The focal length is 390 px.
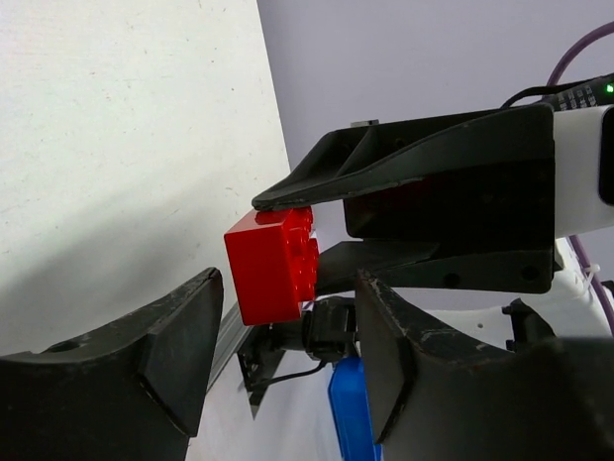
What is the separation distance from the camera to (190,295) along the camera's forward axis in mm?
108

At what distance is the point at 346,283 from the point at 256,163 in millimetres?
464

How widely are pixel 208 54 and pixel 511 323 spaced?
0.500m

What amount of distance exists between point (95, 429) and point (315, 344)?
510 millimetres

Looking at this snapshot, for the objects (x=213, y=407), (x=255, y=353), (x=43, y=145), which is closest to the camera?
(x=43, y=145)

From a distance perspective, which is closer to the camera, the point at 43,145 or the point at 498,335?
the point at 43,145

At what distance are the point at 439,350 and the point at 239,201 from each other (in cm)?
49.0

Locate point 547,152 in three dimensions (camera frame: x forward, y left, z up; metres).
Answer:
(0.155, -0.096, 0.031)

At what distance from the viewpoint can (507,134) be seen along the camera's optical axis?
15.6 cm

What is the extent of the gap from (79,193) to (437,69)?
583 millimetres

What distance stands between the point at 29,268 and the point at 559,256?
1.295 feet

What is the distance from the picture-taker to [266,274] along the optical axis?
122 mm

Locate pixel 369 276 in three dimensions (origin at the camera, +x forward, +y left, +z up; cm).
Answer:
(13.2, -2.1, -1.5)

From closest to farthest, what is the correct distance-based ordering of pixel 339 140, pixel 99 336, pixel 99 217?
pixel 99 336, pixel 339 140, pixel 99 217

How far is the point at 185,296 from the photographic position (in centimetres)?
10.8

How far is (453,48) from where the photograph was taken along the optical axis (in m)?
0.633

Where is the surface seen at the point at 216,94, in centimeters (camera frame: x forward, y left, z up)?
(49.6, 11.6, 17.4)

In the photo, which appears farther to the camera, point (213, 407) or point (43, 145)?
point (213, 407)

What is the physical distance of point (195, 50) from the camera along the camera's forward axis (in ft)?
1.496

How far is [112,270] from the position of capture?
32.6cm

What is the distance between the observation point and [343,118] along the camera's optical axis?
0.724 m

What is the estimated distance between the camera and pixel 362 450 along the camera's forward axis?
91.3 cm

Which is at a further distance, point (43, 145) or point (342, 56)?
point (342, 56)
